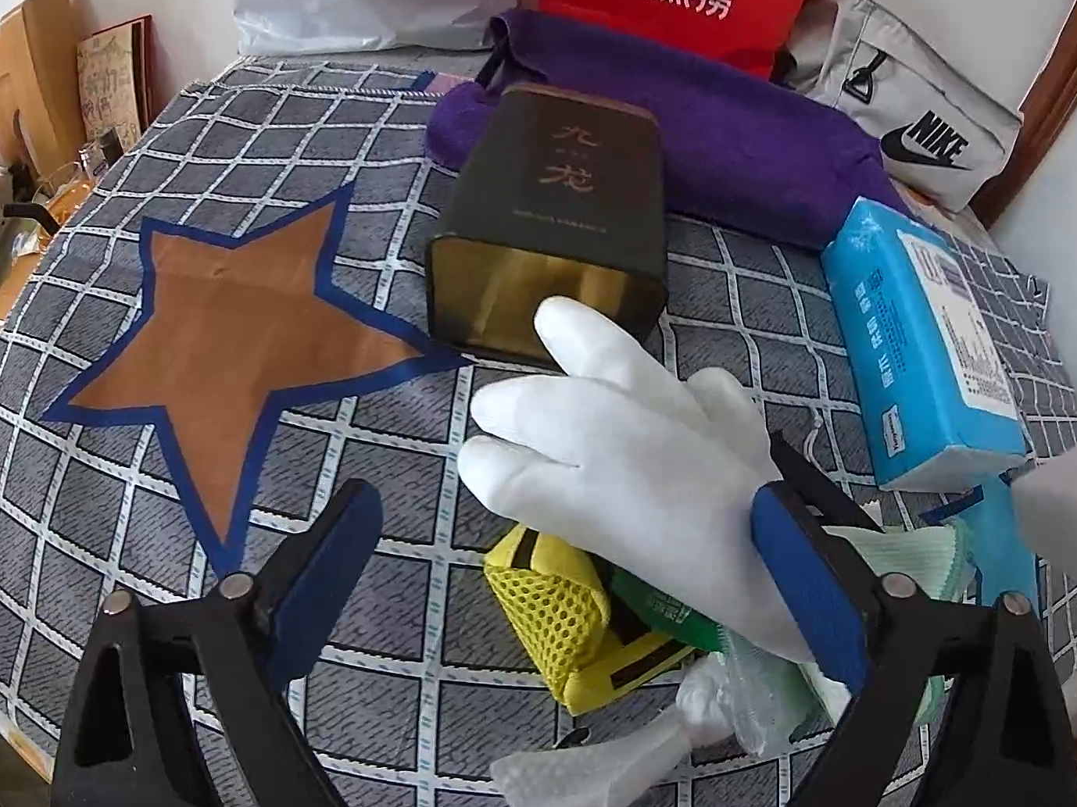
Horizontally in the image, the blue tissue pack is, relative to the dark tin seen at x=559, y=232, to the right.
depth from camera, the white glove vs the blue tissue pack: closer
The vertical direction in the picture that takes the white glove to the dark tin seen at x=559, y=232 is up.
